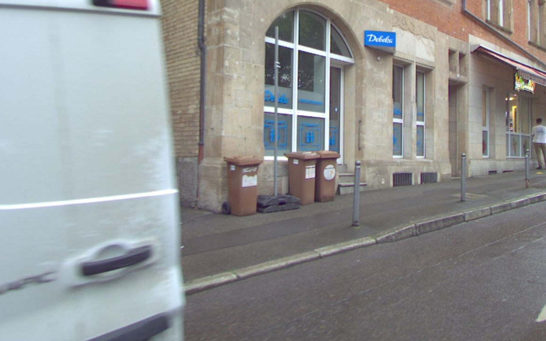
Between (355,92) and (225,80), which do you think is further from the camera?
(355,92)

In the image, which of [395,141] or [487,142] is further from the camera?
[487,142]

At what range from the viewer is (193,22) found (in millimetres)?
8188

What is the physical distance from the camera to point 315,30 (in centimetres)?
1226

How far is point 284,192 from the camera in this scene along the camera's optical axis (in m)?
8.51

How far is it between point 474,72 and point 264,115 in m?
8.54

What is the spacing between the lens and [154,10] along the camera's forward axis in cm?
174

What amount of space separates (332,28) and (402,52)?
84.9 inches

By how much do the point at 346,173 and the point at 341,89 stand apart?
1.93 metres

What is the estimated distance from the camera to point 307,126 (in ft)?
30.8

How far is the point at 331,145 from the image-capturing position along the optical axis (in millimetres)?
10459

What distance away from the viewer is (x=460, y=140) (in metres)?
14.1

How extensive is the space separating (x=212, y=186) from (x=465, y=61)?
9.77m

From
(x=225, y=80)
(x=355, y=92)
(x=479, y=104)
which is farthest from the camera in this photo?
(x=479, y=104)

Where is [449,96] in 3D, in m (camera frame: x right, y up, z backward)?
(4.96, 2.02, -12.99)

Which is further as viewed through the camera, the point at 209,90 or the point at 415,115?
the point at 415,115

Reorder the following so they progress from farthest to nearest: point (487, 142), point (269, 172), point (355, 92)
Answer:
point (487, 142) > point (355, 92) > point (269, 172)

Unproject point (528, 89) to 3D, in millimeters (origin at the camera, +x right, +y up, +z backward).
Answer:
(9400, 2889, -17133)

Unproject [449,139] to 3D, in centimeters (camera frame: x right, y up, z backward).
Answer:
(491, 84, -1301)

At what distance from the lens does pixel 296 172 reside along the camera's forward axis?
835 cm

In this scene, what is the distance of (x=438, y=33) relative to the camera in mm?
12511

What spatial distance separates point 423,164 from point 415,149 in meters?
0.47

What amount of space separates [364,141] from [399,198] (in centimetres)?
181
